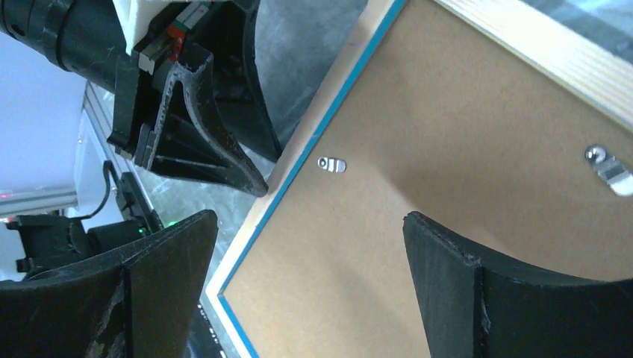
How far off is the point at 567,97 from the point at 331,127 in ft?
0.410

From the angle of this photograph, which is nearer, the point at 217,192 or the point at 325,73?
the point at 325,73

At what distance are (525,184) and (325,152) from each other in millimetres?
117

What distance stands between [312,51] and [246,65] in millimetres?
55

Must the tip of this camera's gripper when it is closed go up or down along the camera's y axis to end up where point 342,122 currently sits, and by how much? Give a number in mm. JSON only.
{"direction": "up", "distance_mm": 54}

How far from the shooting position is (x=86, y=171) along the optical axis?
0.605m

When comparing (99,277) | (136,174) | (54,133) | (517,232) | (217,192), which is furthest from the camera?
(54,133)

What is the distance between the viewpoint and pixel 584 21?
134 millimetres

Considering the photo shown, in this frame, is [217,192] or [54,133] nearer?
[217,192]

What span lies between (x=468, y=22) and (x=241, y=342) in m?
0.309

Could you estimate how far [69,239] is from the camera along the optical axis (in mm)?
358

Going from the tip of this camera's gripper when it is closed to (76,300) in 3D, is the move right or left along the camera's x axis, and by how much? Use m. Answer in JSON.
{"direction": "left", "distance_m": 0.044}

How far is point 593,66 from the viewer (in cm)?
12.2

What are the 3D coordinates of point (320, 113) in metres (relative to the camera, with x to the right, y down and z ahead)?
(-0.001, -0.040, 0.205)

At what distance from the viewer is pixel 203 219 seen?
134 millimetres

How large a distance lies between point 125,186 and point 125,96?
0.355m

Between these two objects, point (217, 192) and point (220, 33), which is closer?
point (220, 33)

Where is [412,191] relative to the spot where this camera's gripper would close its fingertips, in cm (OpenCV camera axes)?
(5.7, -1.1, 3.4)

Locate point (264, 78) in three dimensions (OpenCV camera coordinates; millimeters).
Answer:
(-47, -80, 263)

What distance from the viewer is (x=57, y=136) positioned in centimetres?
58.0

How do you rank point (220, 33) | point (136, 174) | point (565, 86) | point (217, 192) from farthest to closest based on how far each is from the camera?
1. point (136, 174)
2. point (217, 192)
3. point (220, 33)
4. point (565, 86)

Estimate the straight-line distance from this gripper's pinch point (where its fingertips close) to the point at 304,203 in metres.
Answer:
0.087

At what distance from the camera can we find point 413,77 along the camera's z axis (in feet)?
0.575

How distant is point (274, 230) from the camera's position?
261 mm

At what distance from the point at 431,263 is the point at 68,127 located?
0.693 metres

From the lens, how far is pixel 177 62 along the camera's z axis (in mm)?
140

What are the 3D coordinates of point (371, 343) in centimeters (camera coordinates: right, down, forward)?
(3.2, 10.9, 21.1)
